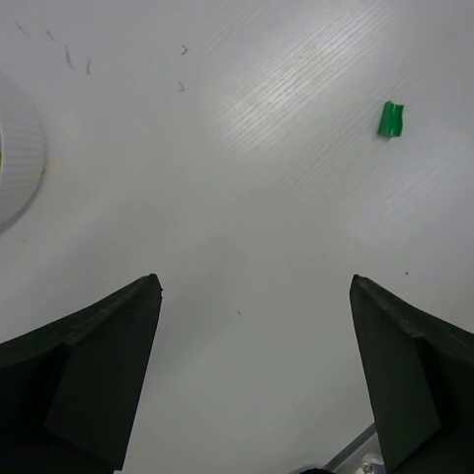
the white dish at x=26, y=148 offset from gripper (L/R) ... 17.0 centimeters to the left
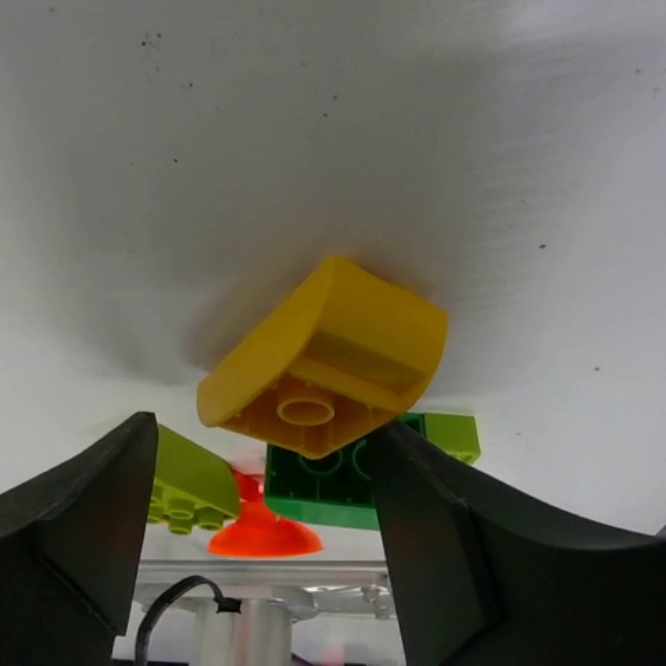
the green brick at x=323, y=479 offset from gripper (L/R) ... 1.8 centimeters to the right
